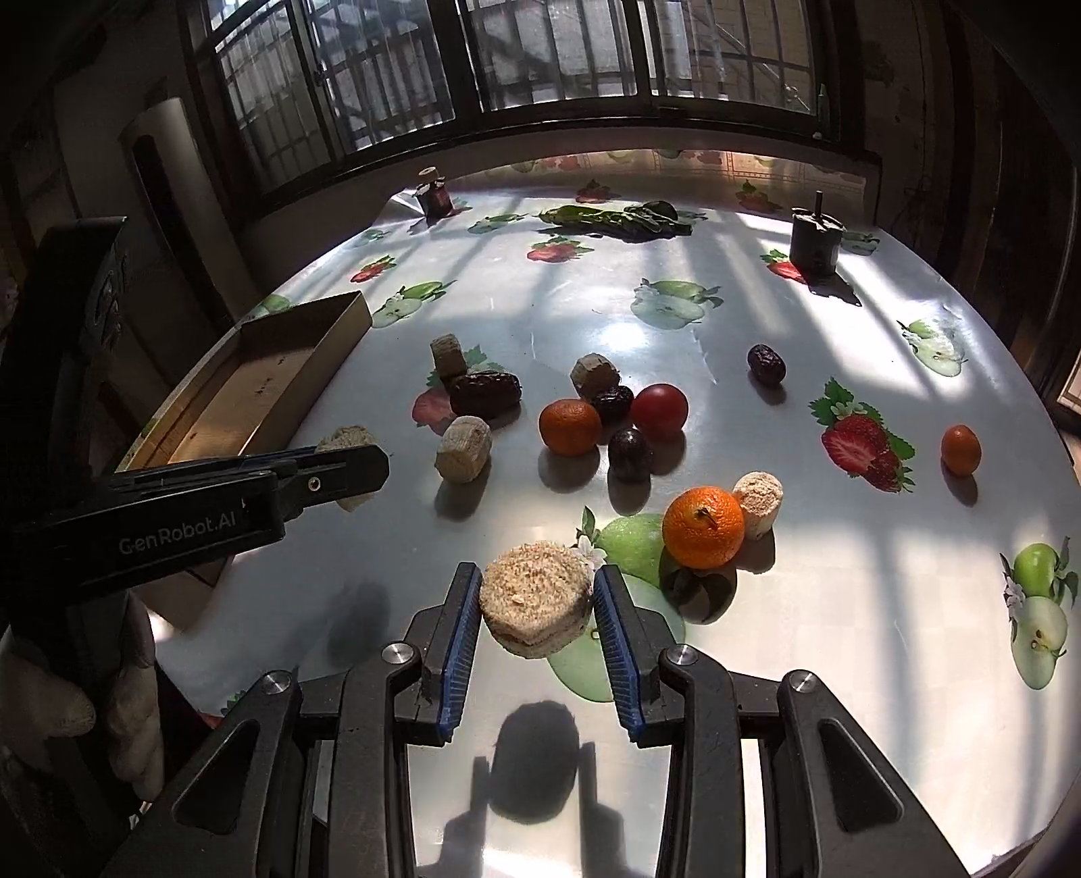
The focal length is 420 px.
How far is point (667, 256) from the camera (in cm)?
37.0
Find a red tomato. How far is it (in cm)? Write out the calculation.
Location: (661, 409)
Edges: (632, 403), (685, 421)
Apparent span = sqrt((685 - 632)^2 + (421 - 403)^2) = 56 px
Physical span ≈ 2.9 cm
Distance from the camera = focal length * physical span / apparent span = 420 * 2.9 / 56 = 21.8 cm
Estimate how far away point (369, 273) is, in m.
0.49
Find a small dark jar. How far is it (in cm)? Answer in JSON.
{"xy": [434, 196], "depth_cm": 61.0}
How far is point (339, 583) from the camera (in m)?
0.19
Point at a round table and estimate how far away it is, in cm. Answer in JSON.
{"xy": [845, 608], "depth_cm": 13.7}
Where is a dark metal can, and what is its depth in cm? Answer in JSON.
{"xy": [815, 244], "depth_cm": 30.4}
